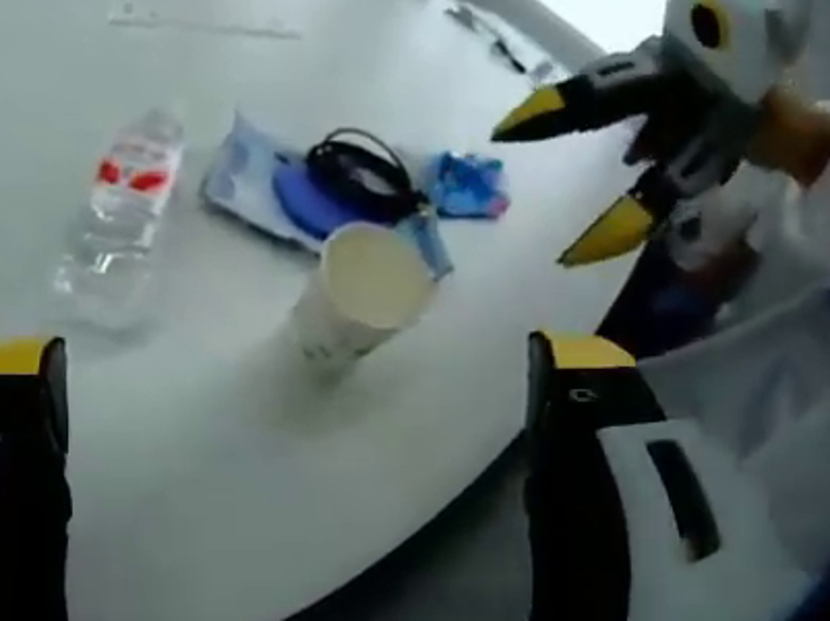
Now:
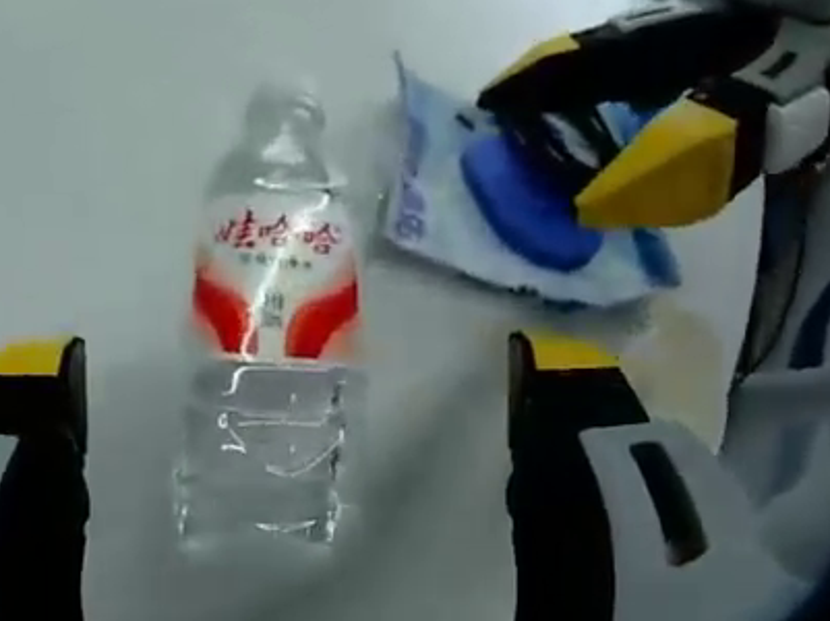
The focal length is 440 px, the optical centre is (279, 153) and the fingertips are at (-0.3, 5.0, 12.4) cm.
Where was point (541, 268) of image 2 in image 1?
[308, 235]
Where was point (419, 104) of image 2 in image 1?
[246, 138]
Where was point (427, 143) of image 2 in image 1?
[248, 160]
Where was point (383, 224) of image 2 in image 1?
[205, 188]
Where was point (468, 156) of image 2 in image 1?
[278, 175]
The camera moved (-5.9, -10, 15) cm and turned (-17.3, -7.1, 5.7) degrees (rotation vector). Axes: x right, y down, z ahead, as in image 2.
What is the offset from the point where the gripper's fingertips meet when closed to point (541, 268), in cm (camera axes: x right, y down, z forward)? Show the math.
Same point in image 1: (308, 235)
Lens distortion: too large to triangulate
Estimated depth ≈ 19.0 cm
Right of the camera ≈ 13.4 cm
Down from the camera ≈ 5.8 cm
From the fingertips = (right, down, depth) − fingertips = (13.4, 5.8, 19.0) − (-0.3, 5.0, 12.4) = (13.7, 0.8, 6.6) cm
If I closed now, would that point be between the fingertips? no
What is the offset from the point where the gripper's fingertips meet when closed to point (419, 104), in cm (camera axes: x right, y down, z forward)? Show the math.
Same point in image 1: (246, 138)
Lens distortion: small
With the camera's turn undone = (246, 138) rotated by (17.3, 7.1, -5.7) degrees = (292, 0)
Disparity in x = 292 − 419 = -127 px
Pixels from centre = 292 − 279 = 13 px
Depth = (focal length × move right − pixels from centre × move ahead) ÷ disparity = (440 × (-5.9) − 13 × 15) ÷ (-127) = (-2596 − 195) ÷ (-127) = -2791 ÷ (-127) = 22.0 cm
Right of the camera ≈ 7.3 cm
Down from the camera ≈ -2.5 cm
From the fingertips = (right, down, depth) − fingertips = (7.3, -2.5, 22.0) − (-0.3, 5.0, 12.4) = (7.6, -7.5, 9.6) cm
If I closed now, would that point be between the fingertips? no
